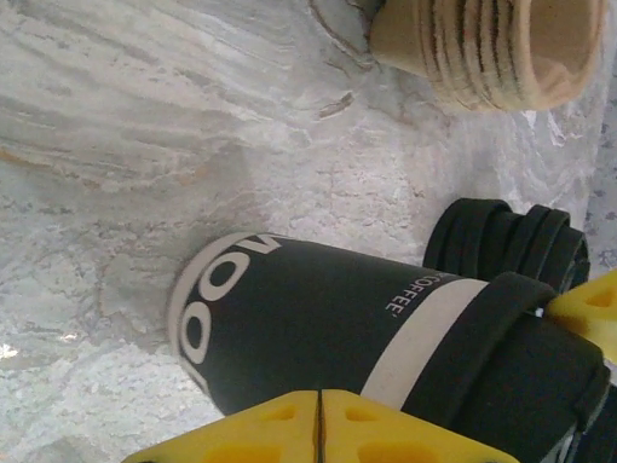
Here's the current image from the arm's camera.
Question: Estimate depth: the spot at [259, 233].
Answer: 183 mm or so.

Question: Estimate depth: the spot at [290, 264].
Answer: 148 mm or so.

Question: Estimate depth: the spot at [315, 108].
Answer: 207 mm or so.

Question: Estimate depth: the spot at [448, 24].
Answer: 169 mm or so.

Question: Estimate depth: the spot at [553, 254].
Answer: 268 mm or so.

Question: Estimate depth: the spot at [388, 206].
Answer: 262 mm or so.

